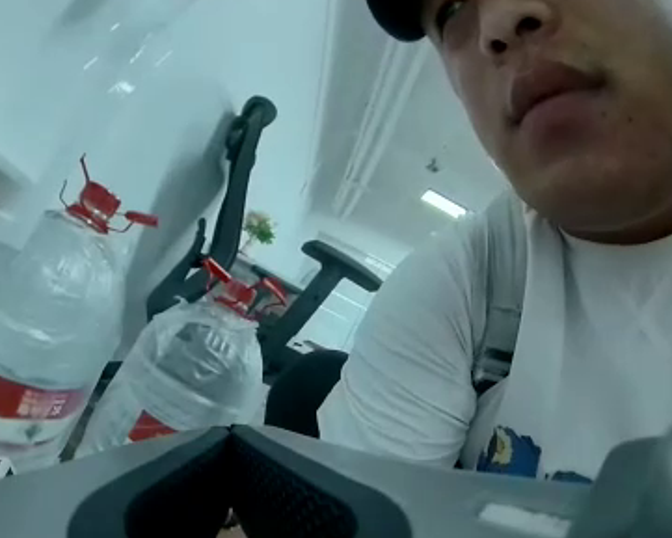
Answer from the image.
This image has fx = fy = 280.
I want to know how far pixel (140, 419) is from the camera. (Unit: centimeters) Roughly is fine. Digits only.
32

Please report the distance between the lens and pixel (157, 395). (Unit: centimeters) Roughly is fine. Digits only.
34

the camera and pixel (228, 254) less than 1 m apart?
Yes

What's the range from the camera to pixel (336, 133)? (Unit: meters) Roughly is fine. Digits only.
3.03

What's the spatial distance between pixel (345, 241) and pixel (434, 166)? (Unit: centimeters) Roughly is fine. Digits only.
181

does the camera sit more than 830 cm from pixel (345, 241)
No

